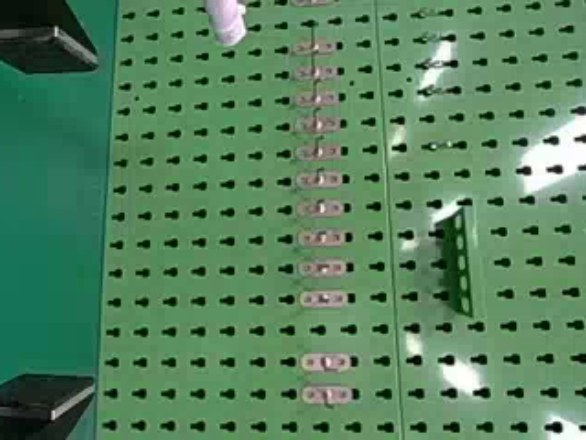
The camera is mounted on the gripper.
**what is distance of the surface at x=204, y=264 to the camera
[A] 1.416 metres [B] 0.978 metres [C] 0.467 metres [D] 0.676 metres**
D

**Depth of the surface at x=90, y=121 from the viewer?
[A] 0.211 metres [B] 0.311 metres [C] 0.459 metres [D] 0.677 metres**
D

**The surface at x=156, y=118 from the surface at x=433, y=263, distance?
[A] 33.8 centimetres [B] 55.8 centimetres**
B

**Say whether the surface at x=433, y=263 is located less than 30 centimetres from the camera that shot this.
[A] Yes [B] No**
B

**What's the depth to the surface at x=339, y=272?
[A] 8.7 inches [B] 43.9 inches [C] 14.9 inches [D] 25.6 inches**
D

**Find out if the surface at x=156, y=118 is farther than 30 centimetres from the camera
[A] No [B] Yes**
B

